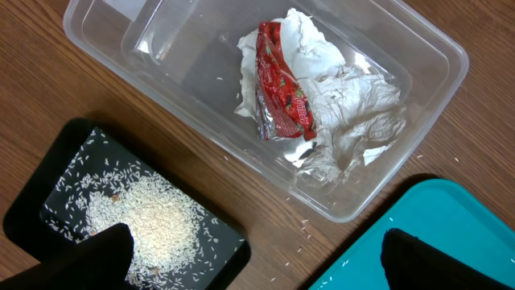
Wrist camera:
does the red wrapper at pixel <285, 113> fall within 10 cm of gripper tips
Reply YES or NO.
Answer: NO
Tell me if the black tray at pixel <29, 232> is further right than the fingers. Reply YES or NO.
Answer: NO
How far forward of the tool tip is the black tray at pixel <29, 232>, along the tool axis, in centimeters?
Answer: 18.9 cm
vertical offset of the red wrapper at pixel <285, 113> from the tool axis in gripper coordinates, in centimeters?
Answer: 2.1 cm down
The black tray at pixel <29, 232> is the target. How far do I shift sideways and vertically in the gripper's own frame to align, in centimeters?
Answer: 30.7 cm left; 18.5 cm down
